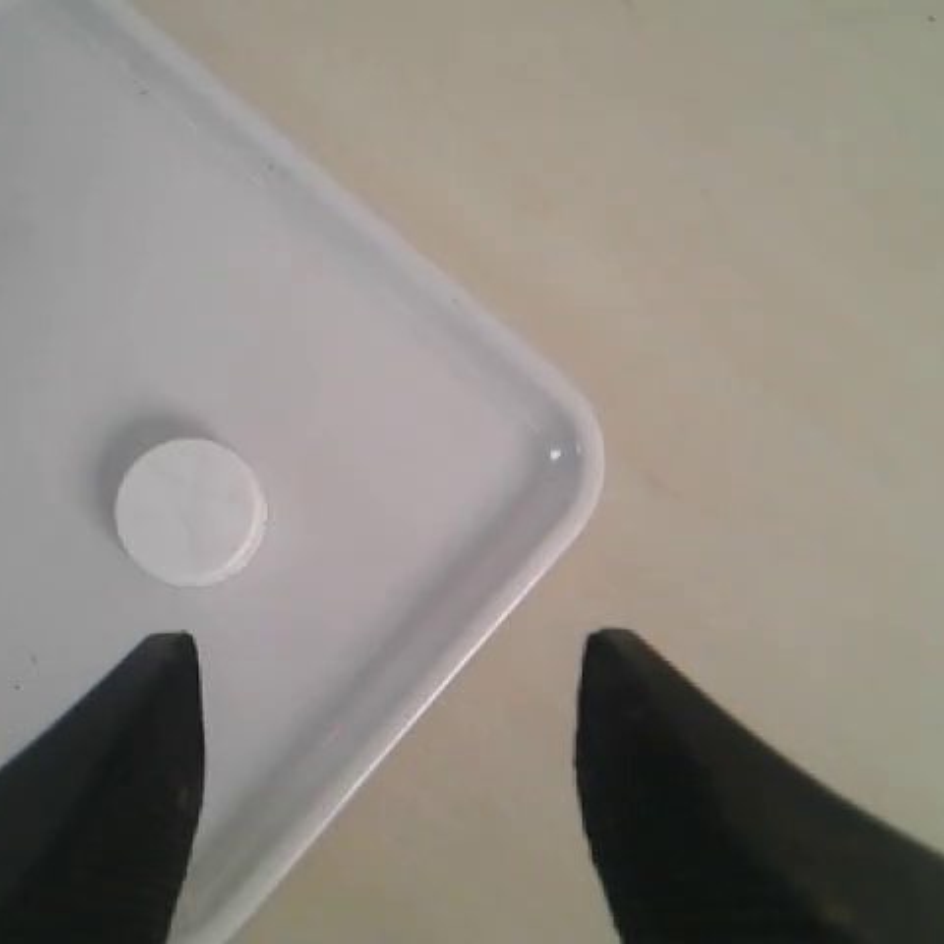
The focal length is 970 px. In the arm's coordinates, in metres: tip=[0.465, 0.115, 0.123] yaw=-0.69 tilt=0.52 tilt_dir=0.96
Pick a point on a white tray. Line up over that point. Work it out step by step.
White tray: at (42, 260)
Spot straight below the gripper: (401, 644)
Error right in the picture ~ -0.109 m
Error up in the picture ~ 0.110 m
Picture right, in the arm's axes = (cos(yaw), sin(yaw)) = (cos(-0.69), sin(-0.69)) = (0.771, -0.637)
Picture up, in the arm's axes = (-sin(yaw), cos(yaw)) = (0.637, 0.771)
Move = error right * picture right + error up * picture up = -0.109 * (0.771, -0.637) + 0.110 * (0.637, 0.771) = (-0.014, 0.154) m
Target = tip + move = (0.465, 0.115) + (-0.014, 0.154) = (0.451, 0.269) m
Length of the move = sqrt((-0.014)**2 + 0.154**2) = 0.155 m
Lined up to begin with (within 0.02 m)? 0.155 >= 0.02, so no
